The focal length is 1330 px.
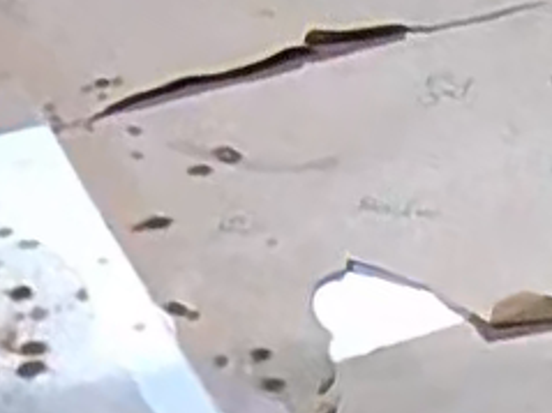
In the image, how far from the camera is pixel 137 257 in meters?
0.60

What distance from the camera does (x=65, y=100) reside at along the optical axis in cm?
69.5

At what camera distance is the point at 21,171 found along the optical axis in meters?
0.65

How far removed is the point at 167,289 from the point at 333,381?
0.09m

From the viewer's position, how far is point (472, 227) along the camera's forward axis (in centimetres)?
61.4

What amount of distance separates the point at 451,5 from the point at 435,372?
0.29 metres

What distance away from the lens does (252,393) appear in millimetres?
536

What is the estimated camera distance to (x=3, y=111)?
2.258ft

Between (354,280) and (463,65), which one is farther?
(463,65)

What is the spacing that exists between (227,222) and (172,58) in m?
0.14

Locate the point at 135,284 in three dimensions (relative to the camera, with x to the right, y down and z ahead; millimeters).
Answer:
(-61, 34, 585)

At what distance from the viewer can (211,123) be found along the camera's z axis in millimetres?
678

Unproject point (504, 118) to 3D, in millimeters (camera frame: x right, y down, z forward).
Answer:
(119, -46, 686)

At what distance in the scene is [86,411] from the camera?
0.53m

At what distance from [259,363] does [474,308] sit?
0.313 ft

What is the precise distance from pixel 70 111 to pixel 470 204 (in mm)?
213

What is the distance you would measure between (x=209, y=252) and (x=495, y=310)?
13.2 cm

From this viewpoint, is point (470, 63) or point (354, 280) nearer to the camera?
point (354, 280)

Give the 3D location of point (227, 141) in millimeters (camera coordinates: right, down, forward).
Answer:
(-24, -33, 668)

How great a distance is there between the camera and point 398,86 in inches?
27.86
